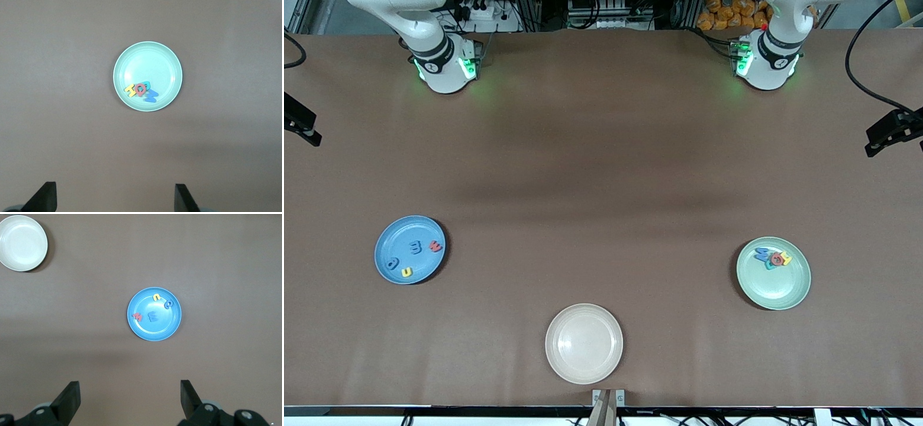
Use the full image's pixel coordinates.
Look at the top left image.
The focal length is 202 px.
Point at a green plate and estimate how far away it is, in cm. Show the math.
Position in the image: (151, 61)
Edge pixels: (148, 41), (148, 111)
Apparent span = 111 - 41 = 70 px
Actual span: about 20.0 cm
Distance = focal length * actual span / apparent span = 202 * 20.0 / 70 = 57.7 cm
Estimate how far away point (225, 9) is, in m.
0.574
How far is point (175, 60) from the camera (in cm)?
57.5
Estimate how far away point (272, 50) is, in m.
0.586
